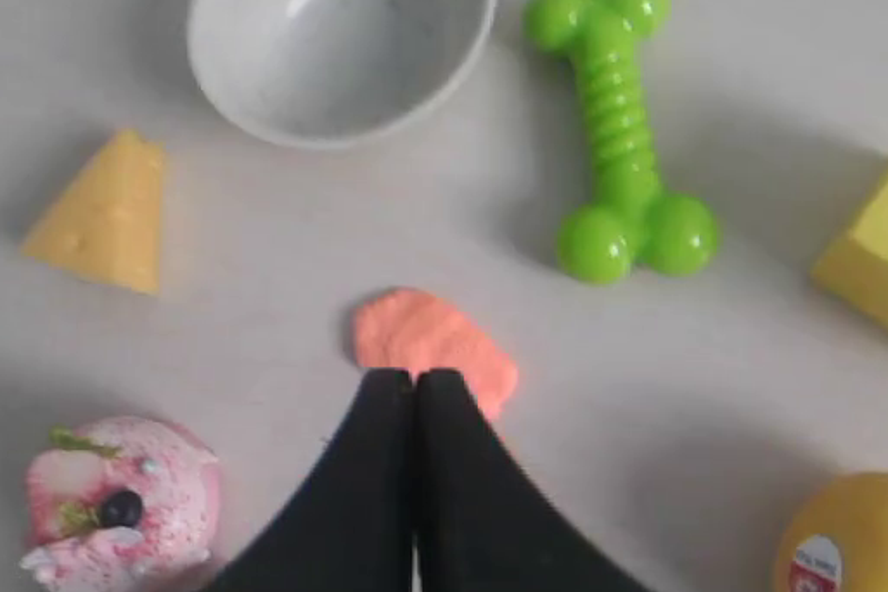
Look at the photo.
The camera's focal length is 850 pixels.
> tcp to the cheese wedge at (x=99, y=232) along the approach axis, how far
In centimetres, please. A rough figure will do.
22 centimetres.
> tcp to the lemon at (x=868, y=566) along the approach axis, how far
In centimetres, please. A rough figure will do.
9 centimetres.
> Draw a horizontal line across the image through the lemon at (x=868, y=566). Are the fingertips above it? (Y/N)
Y.
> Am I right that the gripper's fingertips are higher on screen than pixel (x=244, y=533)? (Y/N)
Y.
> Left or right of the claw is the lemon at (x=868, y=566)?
Right.
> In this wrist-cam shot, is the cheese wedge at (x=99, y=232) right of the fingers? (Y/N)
N.
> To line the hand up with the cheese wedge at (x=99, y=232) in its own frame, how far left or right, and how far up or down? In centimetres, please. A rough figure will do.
12 centimetres left, then 6 centimetres down.
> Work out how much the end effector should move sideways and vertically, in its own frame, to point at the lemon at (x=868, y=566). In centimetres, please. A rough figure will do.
13 centimetres right, then 11 centimetres down.
